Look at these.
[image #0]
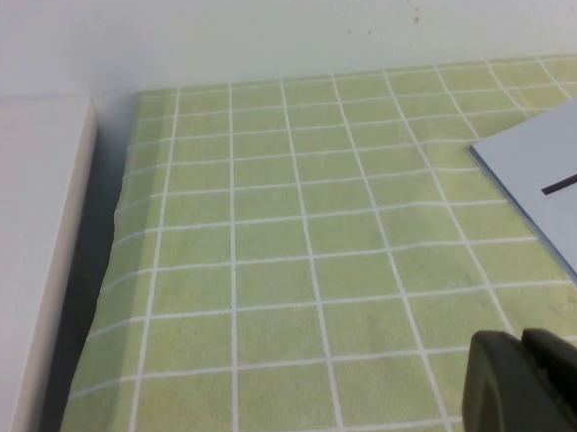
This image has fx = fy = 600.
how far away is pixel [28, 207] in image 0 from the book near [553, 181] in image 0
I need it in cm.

39.3 centimetres

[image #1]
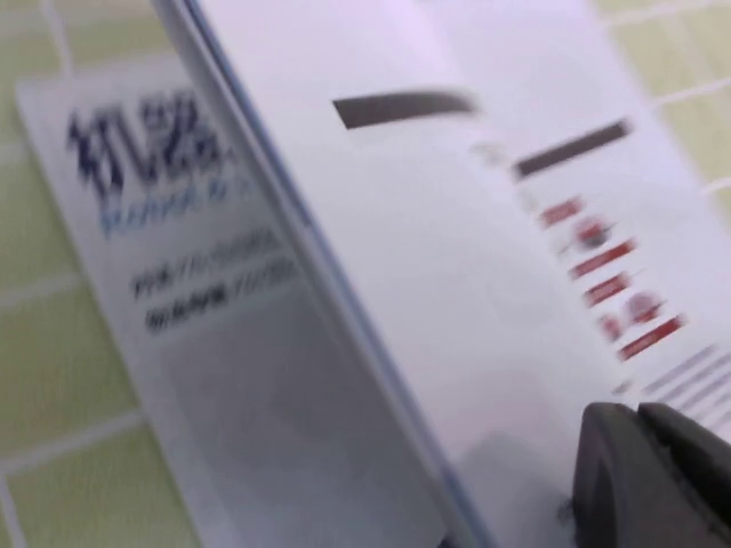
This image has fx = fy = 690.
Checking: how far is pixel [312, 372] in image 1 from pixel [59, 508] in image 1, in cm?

8.6 centimetres

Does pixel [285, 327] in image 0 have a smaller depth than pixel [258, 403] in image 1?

no

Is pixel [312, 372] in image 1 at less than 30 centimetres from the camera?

yes

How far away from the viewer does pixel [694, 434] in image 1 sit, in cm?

9.8 centimetres

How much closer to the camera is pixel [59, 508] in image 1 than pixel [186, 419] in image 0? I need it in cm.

10.0 centimetres

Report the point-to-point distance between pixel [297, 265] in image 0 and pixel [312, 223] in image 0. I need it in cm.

4.5 centimetres

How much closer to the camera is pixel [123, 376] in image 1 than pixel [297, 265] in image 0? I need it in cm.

16.7 centimetres

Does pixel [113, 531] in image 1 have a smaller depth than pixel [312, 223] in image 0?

yes

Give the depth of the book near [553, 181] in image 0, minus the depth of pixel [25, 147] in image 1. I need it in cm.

20.4 centimetres

